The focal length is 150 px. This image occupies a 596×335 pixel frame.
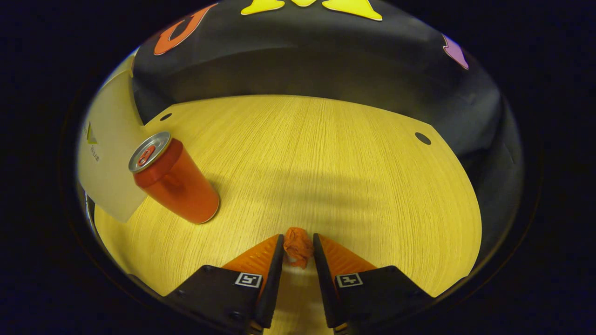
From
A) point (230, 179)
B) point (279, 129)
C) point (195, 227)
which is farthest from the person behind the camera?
point (279, 129)

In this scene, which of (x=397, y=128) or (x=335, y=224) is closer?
(x=335, y=224)

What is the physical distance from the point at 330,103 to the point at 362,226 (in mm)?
364

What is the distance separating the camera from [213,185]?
190 mm

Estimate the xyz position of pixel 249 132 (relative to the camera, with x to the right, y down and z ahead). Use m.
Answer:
(-0.100, -0.088, 0.273)

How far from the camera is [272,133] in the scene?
272 millimetres

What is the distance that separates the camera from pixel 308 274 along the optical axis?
0.397 ft

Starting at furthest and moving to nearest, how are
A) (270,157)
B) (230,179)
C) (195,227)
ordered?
(270,157) > (230,179) > (195,227)

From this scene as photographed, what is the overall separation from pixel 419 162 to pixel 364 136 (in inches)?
5.55

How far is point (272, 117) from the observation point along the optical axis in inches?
12.36

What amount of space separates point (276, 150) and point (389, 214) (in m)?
0.208

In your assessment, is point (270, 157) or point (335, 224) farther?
point (270, 157)

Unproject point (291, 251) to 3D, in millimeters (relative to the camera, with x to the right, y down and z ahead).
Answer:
(-8, 84, 121)

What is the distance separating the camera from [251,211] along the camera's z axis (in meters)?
0.170

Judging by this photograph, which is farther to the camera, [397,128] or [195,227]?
[397,128]

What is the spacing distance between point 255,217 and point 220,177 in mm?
93

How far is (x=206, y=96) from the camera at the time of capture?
15.17 inches

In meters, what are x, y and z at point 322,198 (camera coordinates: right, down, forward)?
(0.029, 0.040, 0.187)

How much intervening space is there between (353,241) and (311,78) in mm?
433

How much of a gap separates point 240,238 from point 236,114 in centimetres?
32.0

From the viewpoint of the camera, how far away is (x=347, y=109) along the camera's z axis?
0.359 meters

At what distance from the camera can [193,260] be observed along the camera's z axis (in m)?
0.115

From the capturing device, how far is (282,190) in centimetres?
19.2
